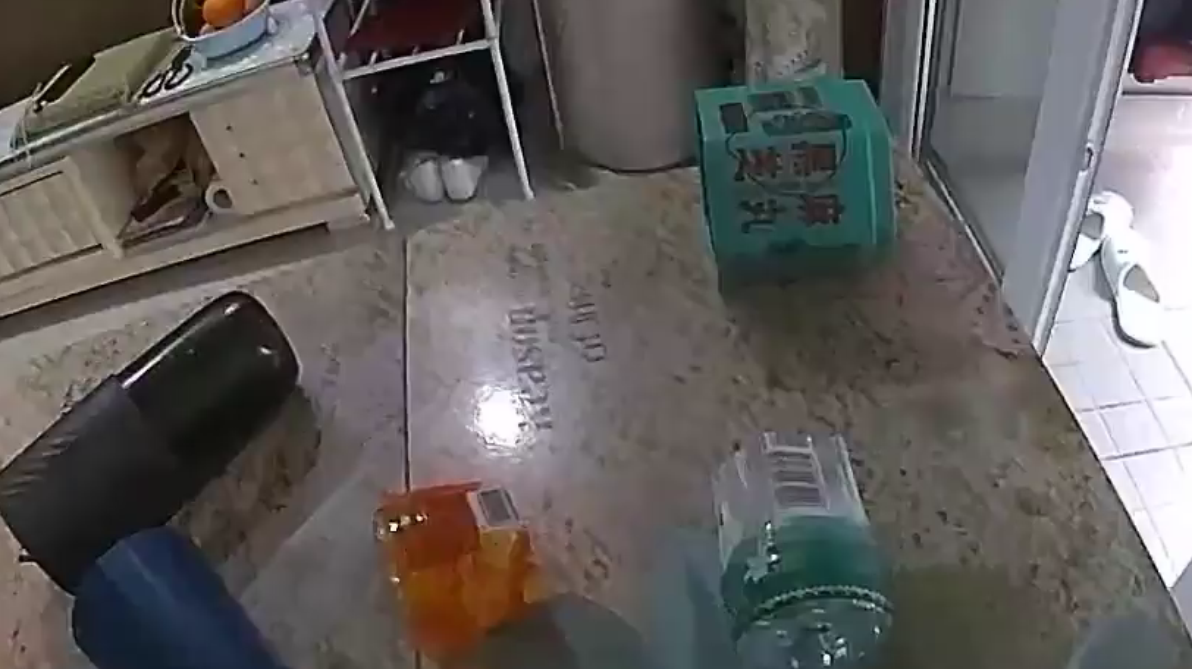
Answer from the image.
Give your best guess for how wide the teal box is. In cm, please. approx. 9.3 centimetres
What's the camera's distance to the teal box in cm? approx. 41.2 centimetres
